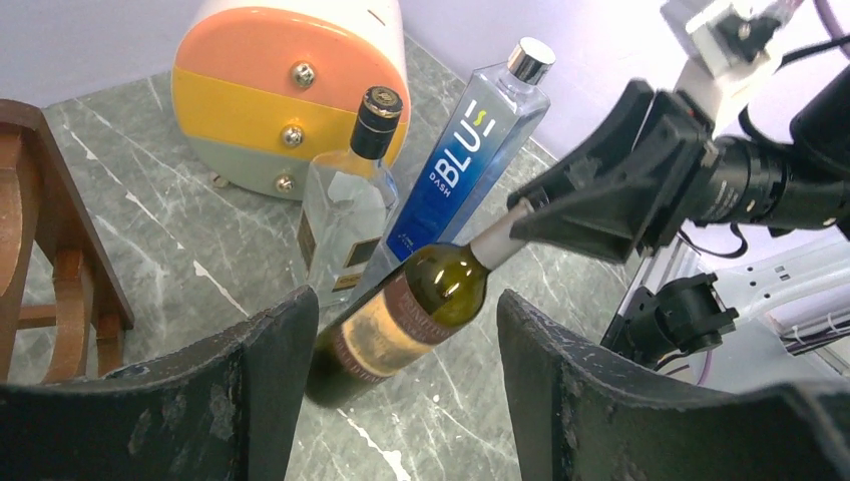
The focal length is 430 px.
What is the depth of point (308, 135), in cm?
45.0
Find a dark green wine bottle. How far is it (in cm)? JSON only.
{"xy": [423, 303], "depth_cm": 32.4}
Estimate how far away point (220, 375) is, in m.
0.08
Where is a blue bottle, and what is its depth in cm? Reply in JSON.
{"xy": [503, 105], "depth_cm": 35.8}
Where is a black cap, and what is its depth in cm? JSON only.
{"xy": [379, 114], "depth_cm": 29.4}
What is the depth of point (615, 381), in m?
0.07
